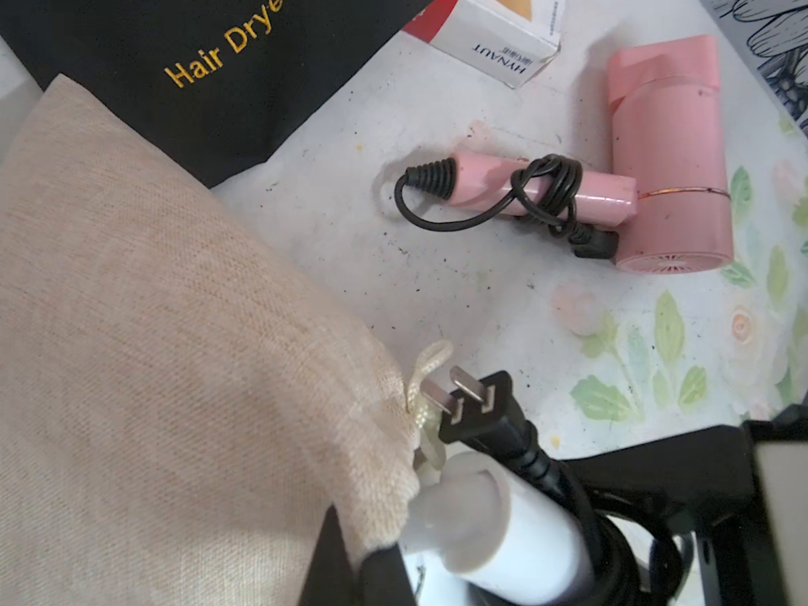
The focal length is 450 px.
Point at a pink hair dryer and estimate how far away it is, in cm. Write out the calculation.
Pixel: (663, 206)
Edges: (398, 179), (723, 151)
Apparent size = √((723 - 398)² + (179 - 151)²) = 326 px
Physical size ≈ 21.7 cm
Distance from the camera = focal length × physical size / apparent size = 450 × 21.7 / 326 = 30.0 cm
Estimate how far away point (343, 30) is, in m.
0.264
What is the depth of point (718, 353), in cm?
36.2
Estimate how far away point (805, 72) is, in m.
0.471
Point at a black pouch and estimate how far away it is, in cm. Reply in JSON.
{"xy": [211, 1], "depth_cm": 27.0}
